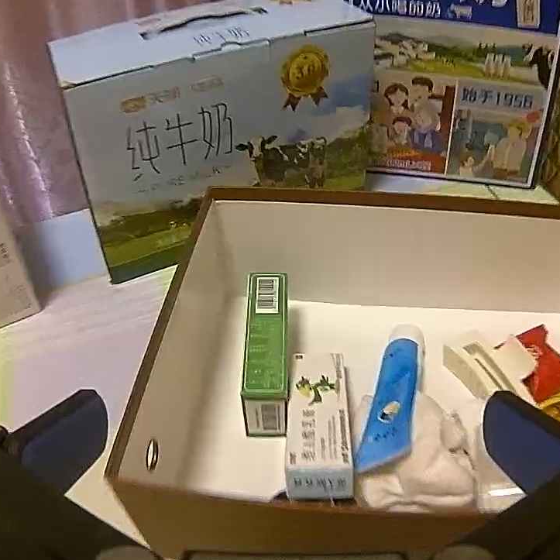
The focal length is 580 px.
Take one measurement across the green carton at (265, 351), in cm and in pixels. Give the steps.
Actual span ≈ 12.3 cm
Edges: (265, 273), (265, 436)
Span in the image = 436 − 273 = 163 px
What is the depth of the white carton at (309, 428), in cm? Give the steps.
Actual span ≈ 4.0 cm
Edges: (287, 429), (351, 427)
Span in the image = √((351 − 287)² + (429 − 427)²) = 64 px
Depth = focal length × actual span ÷ span in the image = 580 × 4.0 ÷ 64 = 36.2 cm
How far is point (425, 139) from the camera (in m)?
0.611
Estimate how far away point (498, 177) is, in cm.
62.3
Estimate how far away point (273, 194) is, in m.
0.435
